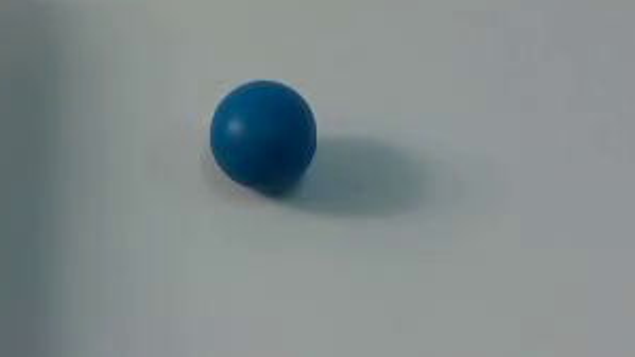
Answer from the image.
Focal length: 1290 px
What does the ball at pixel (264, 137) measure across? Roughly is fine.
4 cm.

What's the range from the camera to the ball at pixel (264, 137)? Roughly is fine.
50 cm.

